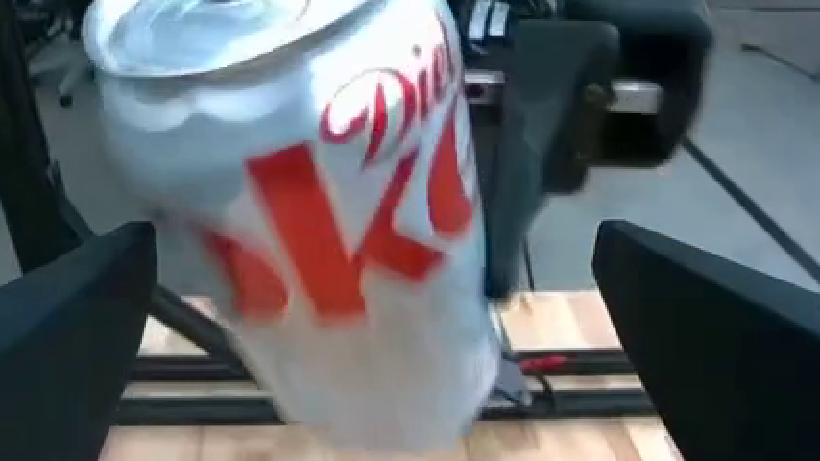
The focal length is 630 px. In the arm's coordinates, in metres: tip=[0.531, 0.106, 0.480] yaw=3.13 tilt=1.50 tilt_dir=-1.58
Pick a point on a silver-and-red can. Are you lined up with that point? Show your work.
Silver-and-red can: pixel (271, 37)
Spot straight below the gripper: (390, 252)
Offset right in the image ~ -0.018 m
Offset up in the image ~ 0.002 m
Image right, in the arm's axes = (cos(yaw), sin(yaw)) = (cos(3.13), sin(3.13)) = (-1.000, 0.012)
Image up, in the arm's axes = (-sin(yaw), cos(yaw)) = (-0.012, -1.000)
Move = offset right * image right + offset up * image up = -0.018 * (-1.000, 0.012) + 0.002 * (-0.012, -1.000) = (0.018, -0.002) m
New position = tip + move = (0.531, 0.106) + (0.018, -0.002) = (0.549, 0.104) m
Length of the move = sqrt(0.018**2 + (-0.002)**2) = 0.018 m
Lined up (within 0.02 m)? 0.018 < 0.02, so yes
